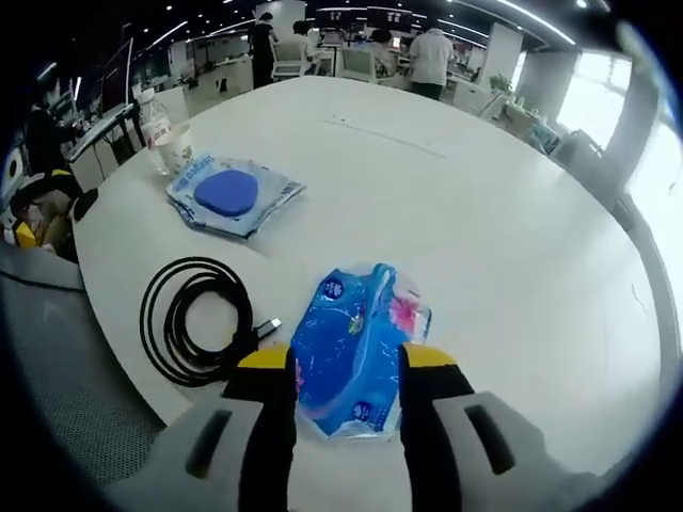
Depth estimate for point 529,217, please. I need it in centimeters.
about 32.4 centimeters
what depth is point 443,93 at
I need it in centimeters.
about 200.7 centimeters
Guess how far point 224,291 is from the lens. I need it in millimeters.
about 196 millimeters
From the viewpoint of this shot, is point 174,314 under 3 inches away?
no
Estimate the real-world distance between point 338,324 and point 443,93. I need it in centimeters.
about 291.8 centimeters
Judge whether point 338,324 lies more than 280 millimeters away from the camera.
no
